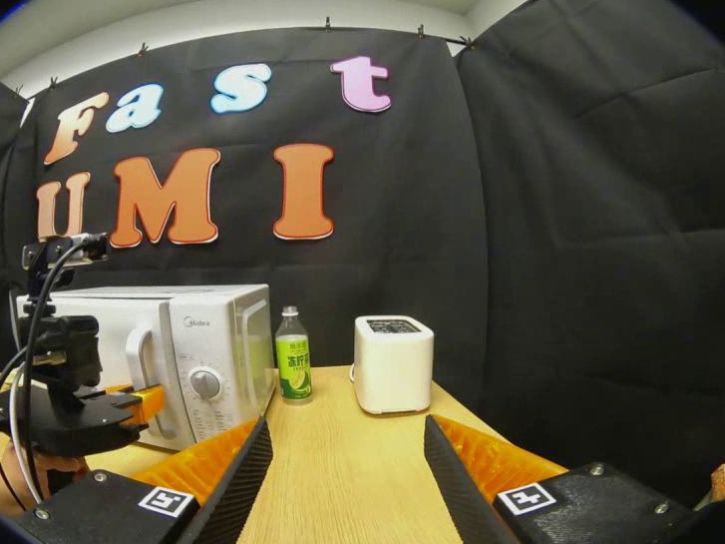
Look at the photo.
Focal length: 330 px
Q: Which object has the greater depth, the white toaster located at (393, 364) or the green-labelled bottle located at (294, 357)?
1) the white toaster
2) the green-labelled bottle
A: 2
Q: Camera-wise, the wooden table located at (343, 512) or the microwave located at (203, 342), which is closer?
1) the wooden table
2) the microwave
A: 1
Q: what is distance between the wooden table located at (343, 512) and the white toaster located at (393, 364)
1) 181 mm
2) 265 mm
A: 2
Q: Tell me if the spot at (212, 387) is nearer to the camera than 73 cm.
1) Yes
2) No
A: 1
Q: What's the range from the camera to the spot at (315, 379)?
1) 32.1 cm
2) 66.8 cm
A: 2
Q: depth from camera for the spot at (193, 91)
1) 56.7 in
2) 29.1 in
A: 2
